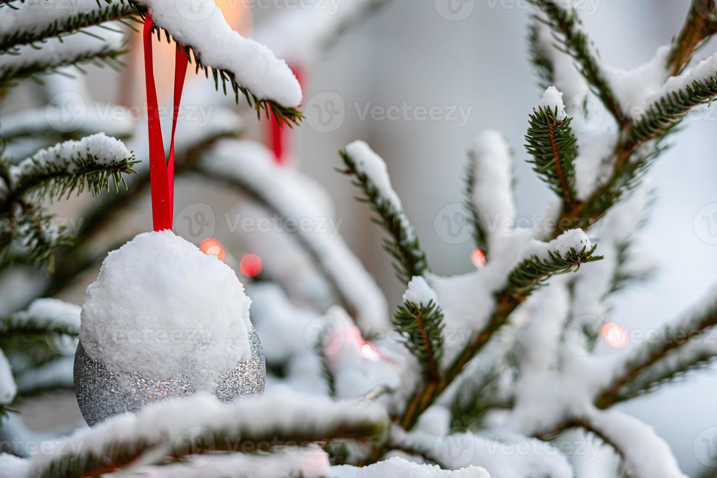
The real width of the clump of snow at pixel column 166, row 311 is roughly 6.0 cm.
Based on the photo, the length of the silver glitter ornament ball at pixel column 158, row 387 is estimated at 7.0 cm.
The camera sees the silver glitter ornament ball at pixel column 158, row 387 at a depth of 31.9 cm.
